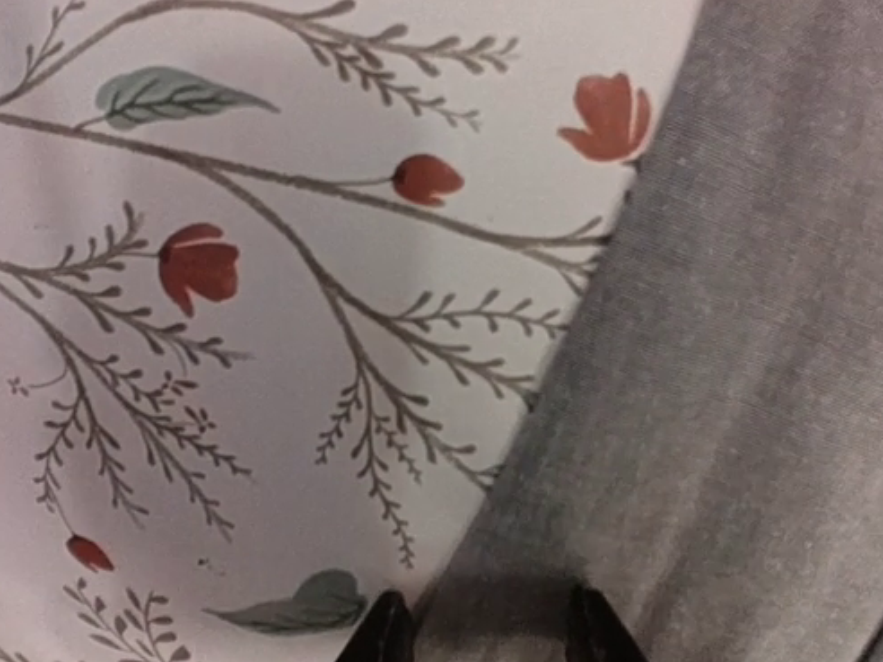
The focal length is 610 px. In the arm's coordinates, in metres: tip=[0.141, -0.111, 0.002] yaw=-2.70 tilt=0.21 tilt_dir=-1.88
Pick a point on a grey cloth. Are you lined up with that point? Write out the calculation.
Grey cloth: at (794, 438)
Going straight down, the gripper lands at: (489, 609)
Error right in the image ≈ 0.053 m
Error up in the image ≈ 0.027 m
Image right, in the arm's axes = (cos(yaw), sin(yaw)) = (cos(-2.70), sin(-2.70)) = (-0.904, -0.427)
Image up, in the arm's axes = (-sin(yaw), cos(yaw)) = (0.427, -0.904)
Move = error right × image right + error up × image up = 0.053 × (-0.904, -0.427) + 0.027 × (0.427, -0.904) = (-0.036, -0.047) m
Goal = tip + move = (0.141, -0.111) + (-0.036, -0.047) = (0.105, -0.158) m
Length of the move = √((-0.036)² + (-0.047)²) = 0.059 m
Lined up (within 0.02 m)? 0.059 ≥ 0.02, so no
